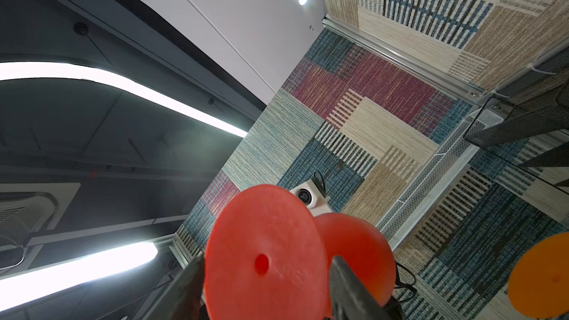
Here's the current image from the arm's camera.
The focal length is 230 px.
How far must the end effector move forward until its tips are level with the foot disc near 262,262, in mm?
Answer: 14 mm
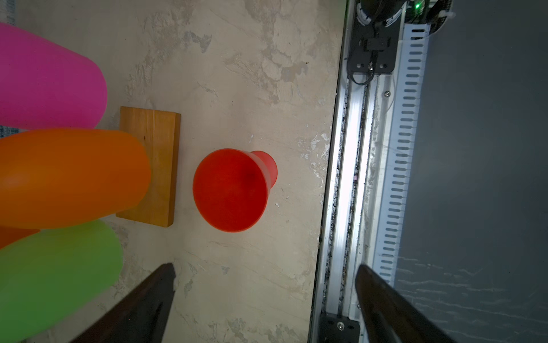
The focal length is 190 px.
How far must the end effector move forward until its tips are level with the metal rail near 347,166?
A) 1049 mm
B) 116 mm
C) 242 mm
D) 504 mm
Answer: C
